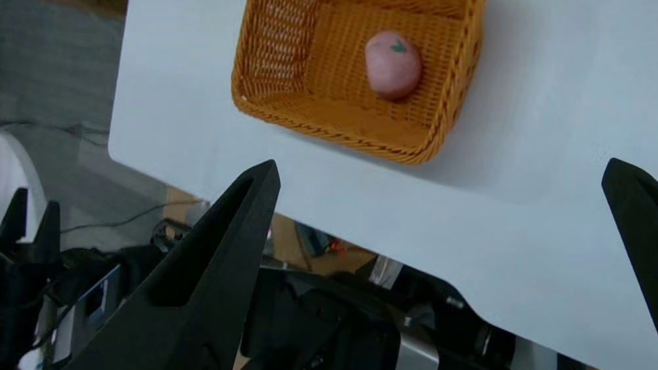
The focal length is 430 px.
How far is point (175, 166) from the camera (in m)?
0.582
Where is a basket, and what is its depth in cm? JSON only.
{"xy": [294, 38], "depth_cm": 46.8}
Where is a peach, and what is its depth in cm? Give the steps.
Pixel: (391, 65)
Edges: (393, 31), (393, 99)
Apparent size = 99 - 31 = 68 px
Real size ≈ 6.4 cm
Distance = focal length * real size / apparent size = 430 * 6.4 / 68 = 40.5 cm
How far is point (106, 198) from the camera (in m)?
1.676
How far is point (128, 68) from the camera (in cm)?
61.4
